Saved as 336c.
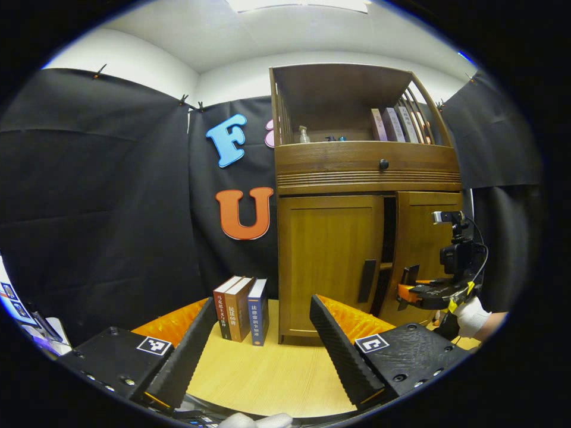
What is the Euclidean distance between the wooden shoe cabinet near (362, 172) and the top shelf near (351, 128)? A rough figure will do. 0.50 m.
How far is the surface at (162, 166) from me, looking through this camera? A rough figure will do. 0.74 m.
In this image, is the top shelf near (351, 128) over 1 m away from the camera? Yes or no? No.
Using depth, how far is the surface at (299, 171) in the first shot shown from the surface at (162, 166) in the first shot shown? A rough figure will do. 0.69 m.
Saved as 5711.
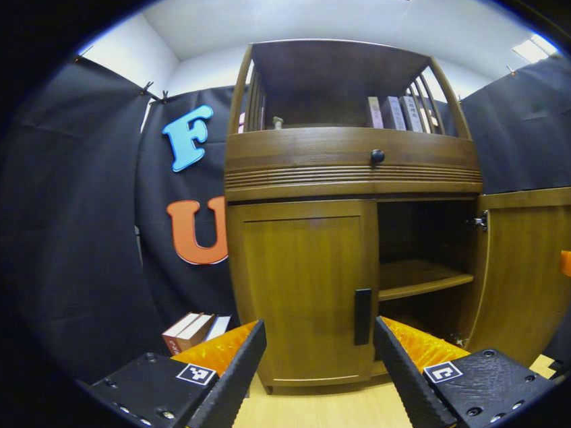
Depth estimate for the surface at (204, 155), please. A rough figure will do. 0.83 m.
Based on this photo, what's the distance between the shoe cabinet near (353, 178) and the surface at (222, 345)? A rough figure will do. 0.33 m.
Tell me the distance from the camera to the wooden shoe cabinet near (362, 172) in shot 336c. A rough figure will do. 0.43 m.
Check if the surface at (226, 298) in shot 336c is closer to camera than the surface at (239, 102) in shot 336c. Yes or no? Yes.
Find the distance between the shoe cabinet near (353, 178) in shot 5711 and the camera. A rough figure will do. 0.35 m.
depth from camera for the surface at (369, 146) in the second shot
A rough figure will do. 0.36 m.
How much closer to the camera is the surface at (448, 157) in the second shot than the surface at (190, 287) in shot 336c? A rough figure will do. 0.49 m.
